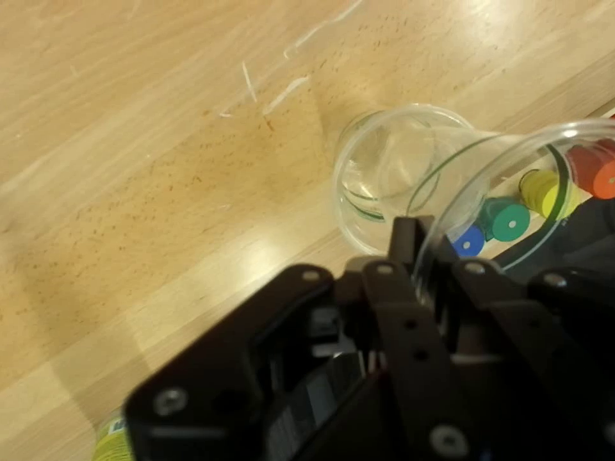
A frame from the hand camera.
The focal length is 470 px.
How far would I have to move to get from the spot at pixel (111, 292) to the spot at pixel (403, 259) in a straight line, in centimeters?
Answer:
31.0cm
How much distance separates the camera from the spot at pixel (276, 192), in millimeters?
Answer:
373mm
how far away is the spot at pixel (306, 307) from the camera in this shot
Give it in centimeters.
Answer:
11.3cm
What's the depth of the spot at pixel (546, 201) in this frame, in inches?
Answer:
14.7in
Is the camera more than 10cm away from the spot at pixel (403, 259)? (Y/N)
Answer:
Y
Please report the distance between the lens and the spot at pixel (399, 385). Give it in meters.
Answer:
0.077m
